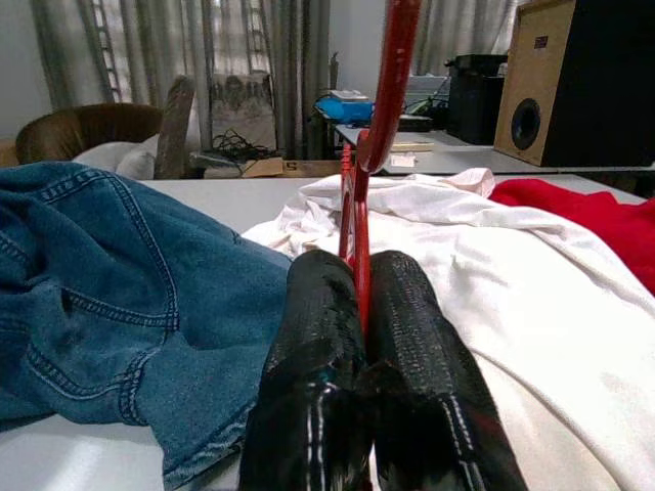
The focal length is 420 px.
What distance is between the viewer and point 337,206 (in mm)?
435

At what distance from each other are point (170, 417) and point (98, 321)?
0.103 m

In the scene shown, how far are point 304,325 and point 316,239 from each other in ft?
1.078

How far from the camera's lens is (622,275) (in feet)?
0.802

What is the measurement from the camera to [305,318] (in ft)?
0.218

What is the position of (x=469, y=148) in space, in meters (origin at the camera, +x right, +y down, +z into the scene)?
(0.371, -0.234, 1.061)

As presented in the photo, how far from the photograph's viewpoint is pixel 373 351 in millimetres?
69

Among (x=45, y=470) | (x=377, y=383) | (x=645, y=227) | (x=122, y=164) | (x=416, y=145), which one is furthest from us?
(x=122, y=164)

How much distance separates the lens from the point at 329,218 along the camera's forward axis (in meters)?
0.433

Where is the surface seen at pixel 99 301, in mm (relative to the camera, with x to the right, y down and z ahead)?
(-148, 41, 269)

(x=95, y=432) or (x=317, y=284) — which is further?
(x=95, y=432)

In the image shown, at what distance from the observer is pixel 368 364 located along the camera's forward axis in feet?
0.228

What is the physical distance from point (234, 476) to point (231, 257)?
0.131 m

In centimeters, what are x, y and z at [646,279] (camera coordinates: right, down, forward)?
(19.6, 2.5, 24.9)

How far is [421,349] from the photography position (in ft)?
0.203

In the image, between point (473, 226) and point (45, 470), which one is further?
point (473, 226)

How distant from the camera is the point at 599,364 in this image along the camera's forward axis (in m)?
0.189

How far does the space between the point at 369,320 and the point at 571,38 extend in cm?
93.9

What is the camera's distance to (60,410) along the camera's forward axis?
0.230 m

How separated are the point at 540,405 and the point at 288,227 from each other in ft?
0.996

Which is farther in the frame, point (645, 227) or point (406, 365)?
point (645, 227)

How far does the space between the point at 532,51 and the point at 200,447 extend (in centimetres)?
102.7

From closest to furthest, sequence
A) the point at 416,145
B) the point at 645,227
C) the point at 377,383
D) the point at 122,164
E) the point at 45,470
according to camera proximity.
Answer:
the point at 377,383 < the point at 45,470 < the point at 645,227 < the point at 416,145 < the point at 122,164
